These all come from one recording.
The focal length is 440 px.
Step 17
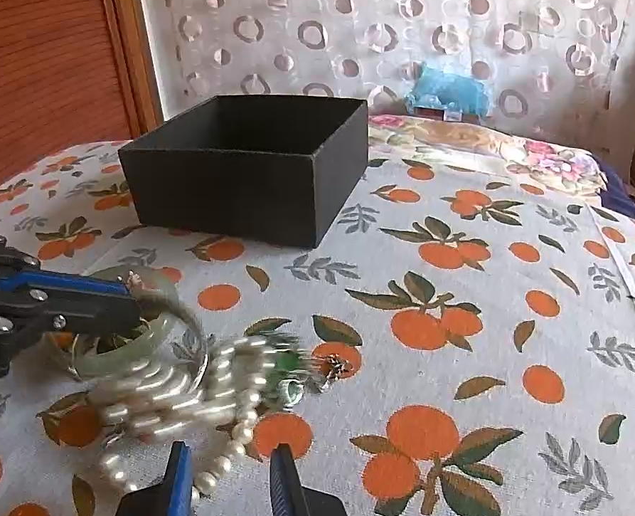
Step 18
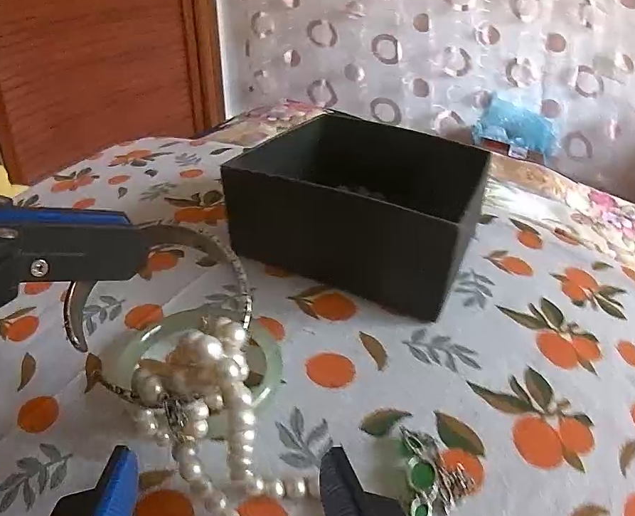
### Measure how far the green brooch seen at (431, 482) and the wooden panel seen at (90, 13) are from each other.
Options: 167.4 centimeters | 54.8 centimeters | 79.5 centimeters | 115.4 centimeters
115.4 centimeters

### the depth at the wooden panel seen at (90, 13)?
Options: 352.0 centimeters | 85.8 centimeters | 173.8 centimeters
85.8 centimeters

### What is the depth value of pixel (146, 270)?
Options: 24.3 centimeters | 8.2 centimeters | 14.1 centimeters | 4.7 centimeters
24.3 centimeters

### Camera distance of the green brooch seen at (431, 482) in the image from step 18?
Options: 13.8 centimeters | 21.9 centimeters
13.8 centimeters

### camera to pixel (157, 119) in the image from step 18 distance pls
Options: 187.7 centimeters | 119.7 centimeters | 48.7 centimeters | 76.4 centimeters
119.7 centimeters

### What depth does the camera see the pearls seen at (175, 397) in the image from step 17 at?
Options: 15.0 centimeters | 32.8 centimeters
15.0 centimeters

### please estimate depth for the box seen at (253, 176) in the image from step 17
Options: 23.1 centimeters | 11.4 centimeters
23.1 centimeters

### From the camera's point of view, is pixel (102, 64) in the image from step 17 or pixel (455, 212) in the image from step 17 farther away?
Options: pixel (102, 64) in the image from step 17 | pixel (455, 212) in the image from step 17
pixel (102, 64) in the image from step 17

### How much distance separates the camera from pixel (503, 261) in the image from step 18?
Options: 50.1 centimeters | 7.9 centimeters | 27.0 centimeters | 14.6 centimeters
27.0 centimeters

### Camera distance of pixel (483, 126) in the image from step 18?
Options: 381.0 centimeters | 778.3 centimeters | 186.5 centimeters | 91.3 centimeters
186.5 centimeters

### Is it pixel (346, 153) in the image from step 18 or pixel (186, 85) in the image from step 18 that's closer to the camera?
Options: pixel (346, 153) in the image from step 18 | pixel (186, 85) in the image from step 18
pixel (346, 153) in the image from step 18

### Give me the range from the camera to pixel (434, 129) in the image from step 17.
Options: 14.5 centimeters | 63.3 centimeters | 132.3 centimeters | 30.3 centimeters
132.3 centimeters

